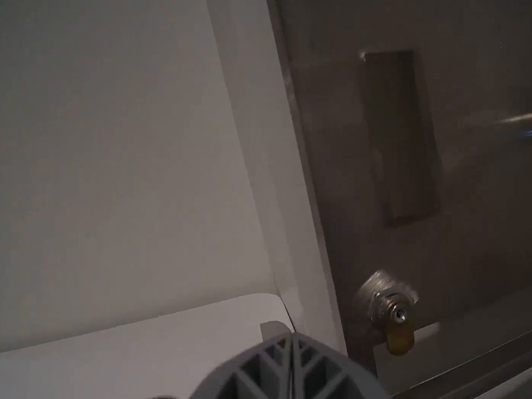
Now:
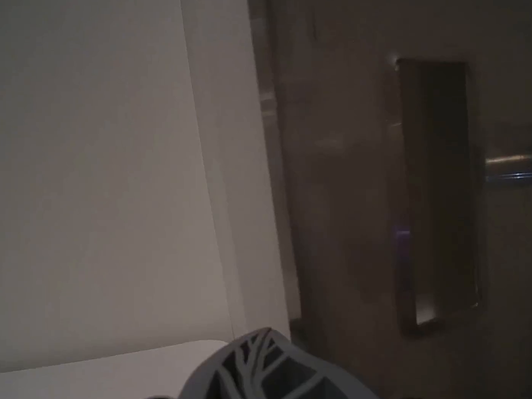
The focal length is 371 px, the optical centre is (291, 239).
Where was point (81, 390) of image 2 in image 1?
[152, 337]
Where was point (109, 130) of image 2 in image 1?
[157, 122]
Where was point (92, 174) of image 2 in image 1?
[146, 160]
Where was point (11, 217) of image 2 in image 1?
[81, 202]
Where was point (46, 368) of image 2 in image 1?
[118, 326]
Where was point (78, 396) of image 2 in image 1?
[150, 341]
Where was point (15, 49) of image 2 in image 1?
[70, 60]
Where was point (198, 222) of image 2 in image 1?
[237, 194]
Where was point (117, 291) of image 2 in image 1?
[174, 257]
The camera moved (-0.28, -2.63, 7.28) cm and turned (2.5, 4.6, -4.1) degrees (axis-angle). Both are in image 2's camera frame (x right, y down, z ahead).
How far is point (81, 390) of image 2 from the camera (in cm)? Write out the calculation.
Match in image 1: (152, 337)
Lens distortion: too large to triangulate
Depth by eye ≈ 34.2 cm
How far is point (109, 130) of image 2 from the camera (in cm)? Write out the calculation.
Match in image 1: (157, 122)
Lens distortion: too large to triangulate
Depth by eye ≈ 38.9 cm
